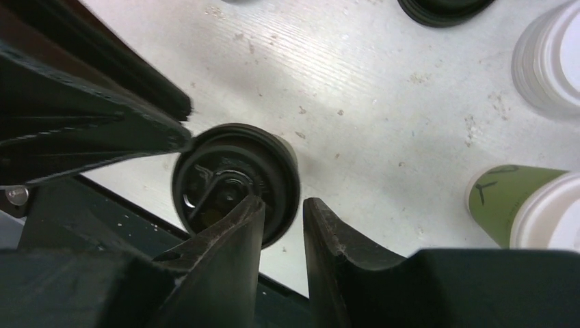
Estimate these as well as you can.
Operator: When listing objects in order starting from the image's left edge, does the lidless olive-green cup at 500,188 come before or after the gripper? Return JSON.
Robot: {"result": "after"}
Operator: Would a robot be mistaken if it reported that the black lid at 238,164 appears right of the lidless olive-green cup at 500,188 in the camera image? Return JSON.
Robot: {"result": "yes"}
